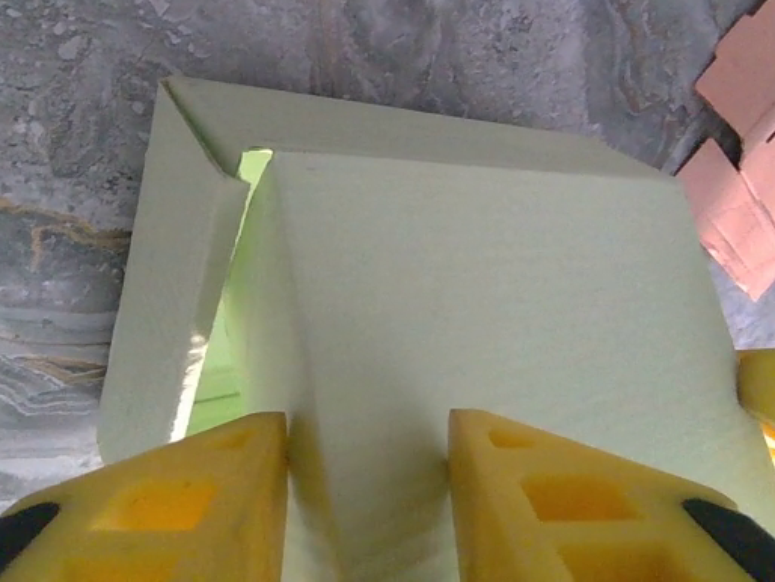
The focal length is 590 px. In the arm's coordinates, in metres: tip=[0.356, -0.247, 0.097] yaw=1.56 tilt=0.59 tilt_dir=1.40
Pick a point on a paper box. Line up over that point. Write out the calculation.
Paper box: at (425, 266)
Where the gripper would land: (365, 443)
Gap right in the image: about 0.022 m
Gap up in the image: about 0.018 m
Image right, in the arm's axes = (cos(yaw), sin(yaw)) = (cos(1.56), sin(1.56)) = (0.011, 1.000)
Image up, in the arm's axes = (-sin(yaw), cos(yaw)) = (-1.000, 0.011)
Move = gap right * image right + gap up * image up = 0.022 * (0.011, 1.000) + 0.018 * (-1.000, 0.011) = (-0.018, 0.022) m
Goal = tip + move = (0.356, -0.247) + (-0.018, 0.022) = (0.338, -0.225) m
Length of the move = sqrt((-0.018)^2 + 0.022^2) = 0.028 m
Lined up before the move (within 0.02 m)? 0.028 >= 0.02, so no
